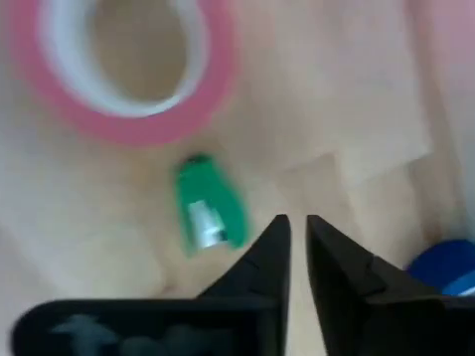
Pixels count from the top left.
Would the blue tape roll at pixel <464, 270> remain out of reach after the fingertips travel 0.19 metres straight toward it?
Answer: No.
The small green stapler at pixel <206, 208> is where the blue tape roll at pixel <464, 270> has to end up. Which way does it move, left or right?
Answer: Left.
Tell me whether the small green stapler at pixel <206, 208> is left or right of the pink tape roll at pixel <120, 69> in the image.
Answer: Right.
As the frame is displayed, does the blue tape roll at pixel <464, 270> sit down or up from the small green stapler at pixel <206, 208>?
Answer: Down.
